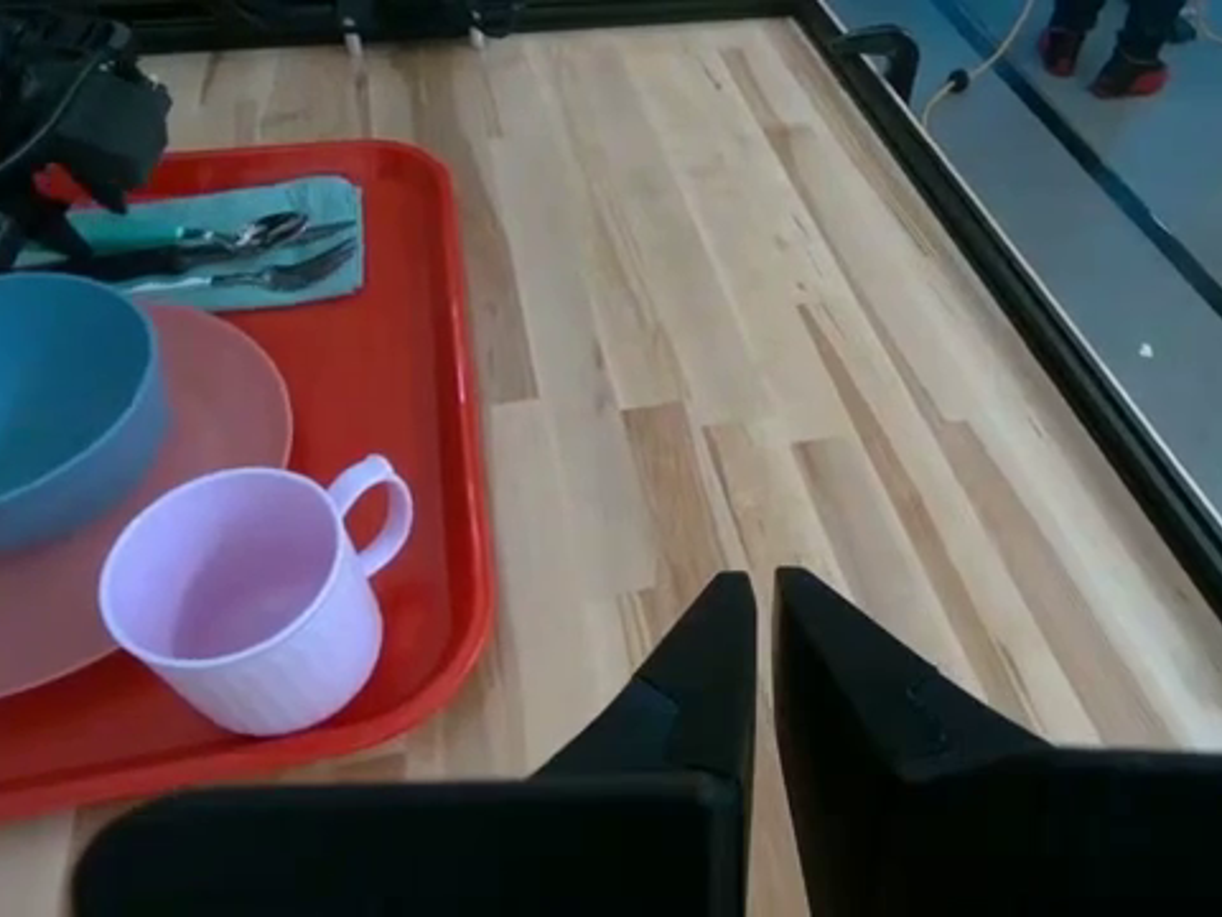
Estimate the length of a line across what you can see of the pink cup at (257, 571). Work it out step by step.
Physical size ≈ 10.5 cm
Opposite edges: (248, 470), (272, 732)
Size in pixels = sqrt((272 - 248)^2 + (732 - 470)^2) = 263 px
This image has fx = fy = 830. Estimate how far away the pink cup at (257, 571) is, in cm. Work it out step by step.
Distance = focal length * physical size / size in pixels = 830 * 10.5 / 263 = 33.1 cm
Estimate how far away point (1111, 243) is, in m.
2.08
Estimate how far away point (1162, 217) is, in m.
2.17
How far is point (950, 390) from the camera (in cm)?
51.3
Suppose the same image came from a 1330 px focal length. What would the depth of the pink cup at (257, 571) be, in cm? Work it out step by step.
Distance = focal length * physical size / size in pixels = 1330 * 10.5 / 263 = 53.1 cm
